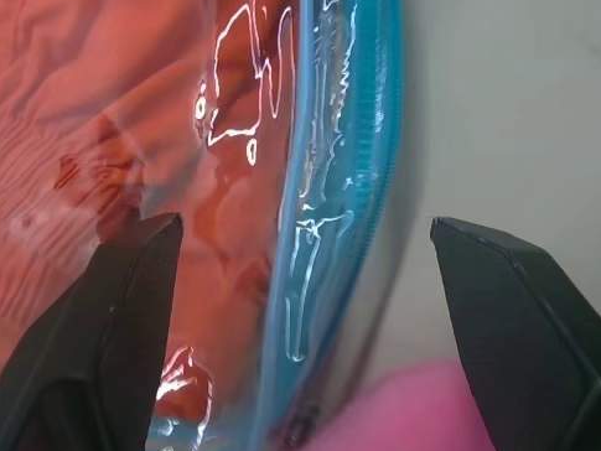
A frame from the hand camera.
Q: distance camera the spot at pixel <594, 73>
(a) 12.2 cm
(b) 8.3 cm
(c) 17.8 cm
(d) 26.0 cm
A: (a) 12.2 cm
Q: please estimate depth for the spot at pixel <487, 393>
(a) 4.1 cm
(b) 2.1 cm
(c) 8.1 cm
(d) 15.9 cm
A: (c) 8.1 cm
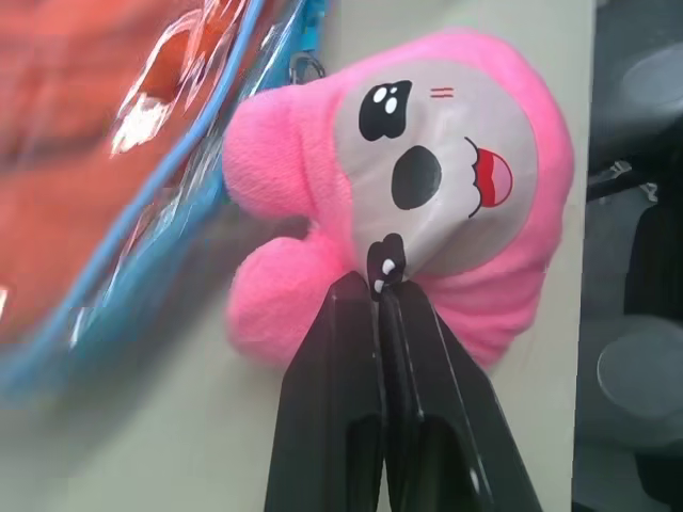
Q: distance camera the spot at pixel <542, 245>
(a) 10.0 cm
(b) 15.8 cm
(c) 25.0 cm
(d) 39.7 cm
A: (a) 10.0 cm
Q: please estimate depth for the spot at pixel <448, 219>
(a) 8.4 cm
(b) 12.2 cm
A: (a) 8.4 cm
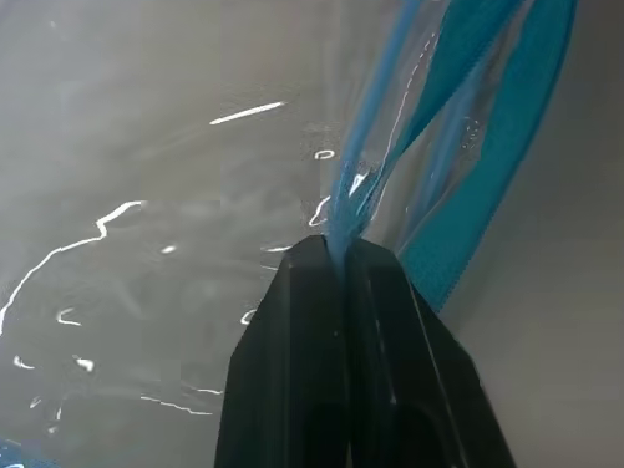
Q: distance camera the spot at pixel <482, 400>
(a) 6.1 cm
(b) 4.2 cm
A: (a) 6.1 cm
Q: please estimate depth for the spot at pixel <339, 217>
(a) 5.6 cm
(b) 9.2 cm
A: (b) 9.2 cm
